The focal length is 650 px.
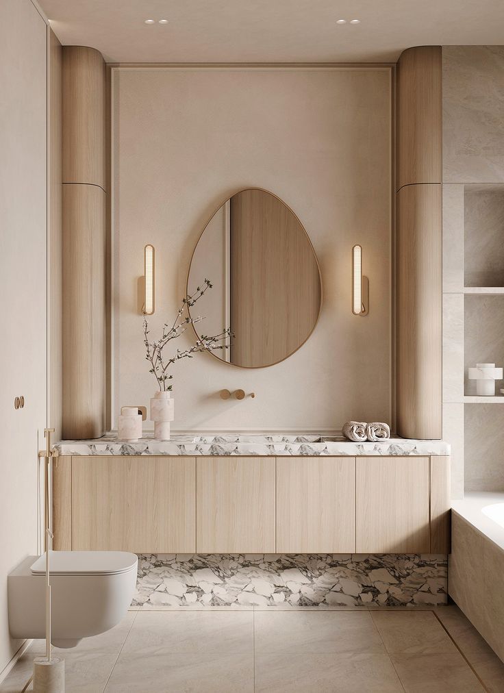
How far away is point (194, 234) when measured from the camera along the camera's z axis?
11.0 feet

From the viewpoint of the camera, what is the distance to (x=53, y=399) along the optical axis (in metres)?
3.03

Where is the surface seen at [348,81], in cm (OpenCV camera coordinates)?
(50, -137, 335)

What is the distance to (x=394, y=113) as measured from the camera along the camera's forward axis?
3.34 meters

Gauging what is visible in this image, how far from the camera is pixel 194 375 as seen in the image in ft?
11.1

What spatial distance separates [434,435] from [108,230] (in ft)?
6.35

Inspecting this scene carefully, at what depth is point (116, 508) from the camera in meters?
2.99

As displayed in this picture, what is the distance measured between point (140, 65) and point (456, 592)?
300 cm

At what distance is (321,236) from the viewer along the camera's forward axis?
3371 mm

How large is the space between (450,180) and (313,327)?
3.22 ft

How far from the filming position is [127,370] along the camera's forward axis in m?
3.38

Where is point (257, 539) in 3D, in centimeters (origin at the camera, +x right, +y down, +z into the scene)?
(3, 90, 301)

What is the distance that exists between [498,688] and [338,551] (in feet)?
2.88

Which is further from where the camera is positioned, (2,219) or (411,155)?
(411,155)

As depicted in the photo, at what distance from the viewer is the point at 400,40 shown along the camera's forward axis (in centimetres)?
309

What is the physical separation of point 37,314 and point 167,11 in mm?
1429

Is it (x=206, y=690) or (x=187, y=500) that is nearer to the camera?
(x=206, y=690)

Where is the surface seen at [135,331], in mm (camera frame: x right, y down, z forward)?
(-605, -80, 3371)

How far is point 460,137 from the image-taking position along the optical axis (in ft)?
10.4

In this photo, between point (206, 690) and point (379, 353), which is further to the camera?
point (379, 353)

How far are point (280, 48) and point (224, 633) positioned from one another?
2.73 metres
